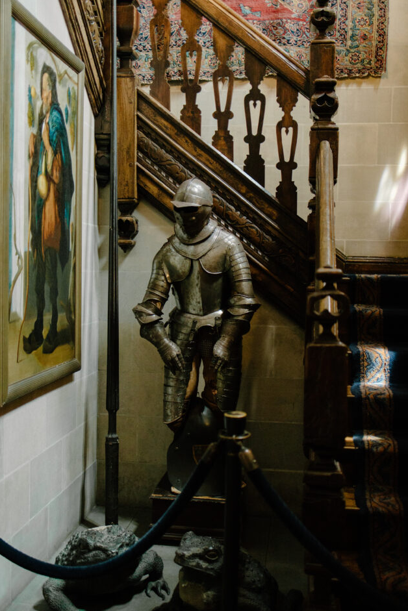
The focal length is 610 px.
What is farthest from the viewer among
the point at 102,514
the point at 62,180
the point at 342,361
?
the point at 102,514

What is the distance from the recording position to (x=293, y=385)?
157 inches

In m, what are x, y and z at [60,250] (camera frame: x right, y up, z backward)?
(-0.78, 0.30, -3.33)

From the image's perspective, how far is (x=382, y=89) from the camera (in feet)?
16.3

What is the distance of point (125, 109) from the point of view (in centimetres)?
392

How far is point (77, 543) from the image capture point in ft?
9.30

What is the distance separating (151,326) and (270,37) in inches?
111

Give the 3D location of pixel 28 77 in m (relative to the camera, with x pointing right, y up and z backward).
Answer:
(-0.82, 1.06, -2.87)

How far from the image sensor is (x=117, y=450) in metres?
3.56

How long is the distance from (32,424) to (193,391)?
3.09 ft

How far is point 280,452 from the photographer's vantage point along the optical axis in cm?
401

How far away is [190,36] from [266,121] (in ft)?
4.53

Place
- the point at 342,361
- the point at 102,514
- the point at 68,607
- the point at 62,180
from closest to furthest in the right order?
the point at 342,361, the point at 68,607, the point at 62,180, the point at 102,514

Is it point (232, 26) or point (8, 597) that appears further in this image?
point (232, 26)

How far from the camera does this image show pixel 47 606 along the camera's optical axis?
9.35 ft

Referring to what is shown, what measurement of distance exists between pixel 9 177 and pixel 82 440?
186cm

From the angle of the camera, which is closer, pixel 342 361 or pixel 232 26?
pixel 342 361

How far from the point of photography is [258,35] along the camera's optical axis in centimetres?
379

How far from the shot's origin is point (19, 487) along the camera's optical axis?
2.95 metres

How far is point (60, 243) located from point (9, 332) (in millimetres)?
751

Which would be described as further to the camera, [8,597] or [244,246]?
[244,246]

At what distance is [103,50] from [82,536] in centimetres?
292

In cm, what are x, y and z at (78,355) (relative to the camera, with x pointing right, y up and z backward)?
(-75, -30, -365)
